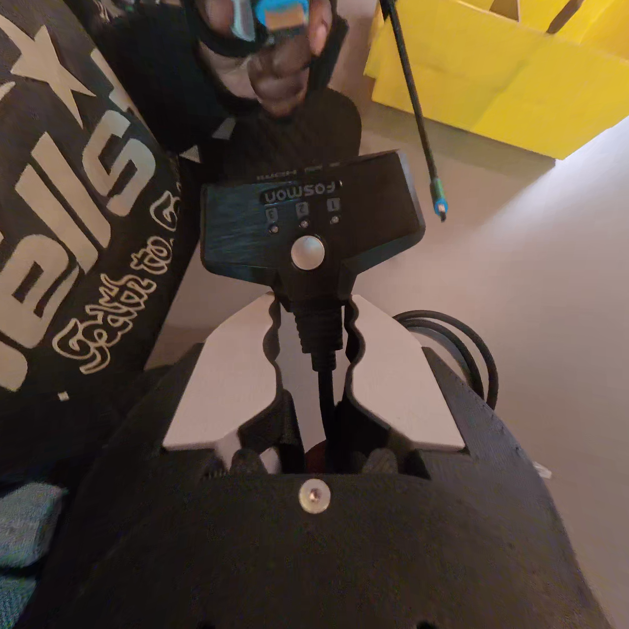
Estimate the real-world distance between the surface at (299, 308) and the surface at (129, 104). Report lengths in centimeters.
Roughly 21.6 cm
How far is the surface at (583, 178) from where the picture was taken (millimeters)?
Roughly 349 mm
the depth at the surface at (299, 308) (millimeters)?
Roughly 122 mm
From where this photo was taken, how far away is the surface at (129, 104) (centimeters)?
Roughly 19.7 cm
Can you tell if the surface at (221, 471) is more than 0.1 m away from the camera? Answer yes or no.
No
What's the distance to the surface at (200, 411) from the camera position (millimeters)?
Roughly 70 mm
